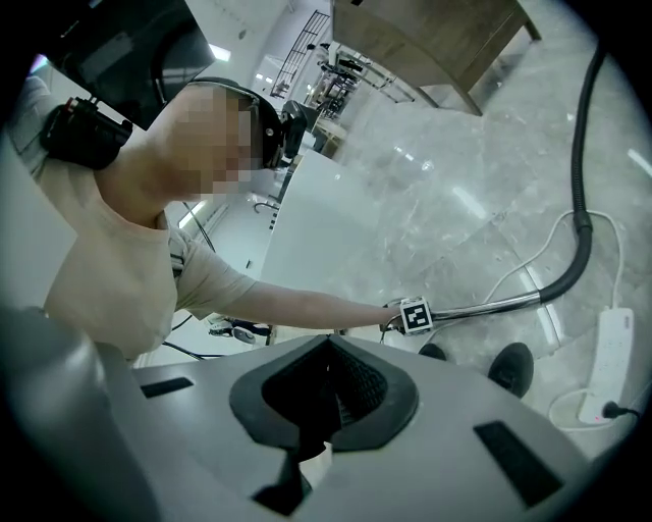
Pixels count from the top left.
1. Quick one: the spot at pixel x=366, y=168 or the spot at pixel x=463, y=185, which is farther out from the camera?
the spot at pixel x=366, y=168
2. Work out how far the spot at pixel x=323, y=158 is from the spot at pixel x=388, y=181.
around 55.2 centimetres
3. If I'm looking through this camera, how far away is the spot at pixel x=424, y=258?
around 55.3 centimetres
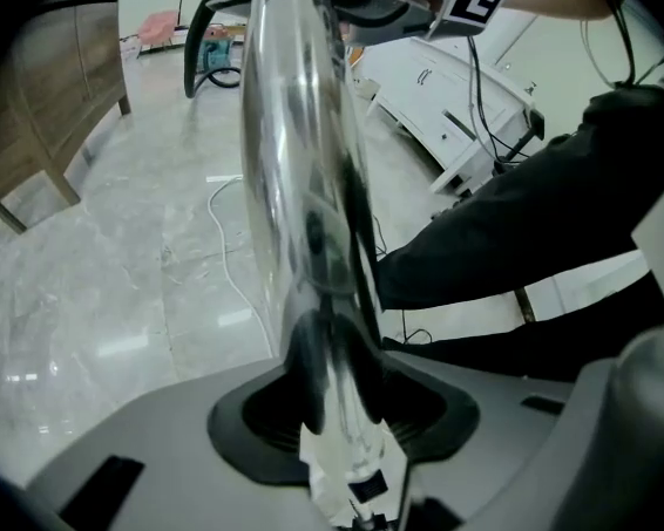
4. Quick one: the spot at pixel x=441, y=193 or the spot at pixel x=405, y=142, which is farther out from the camera?
the spot at pixel x=405, y=142
5. Work out how far the spot at pixel x=426, y=164 is from the spot at pixel x=414, y=164.
around 21.6 centimetres
6. If I'm looking through this camera, how far away is the spot at pixel x=197, y=346?
around 32.5 centimetres
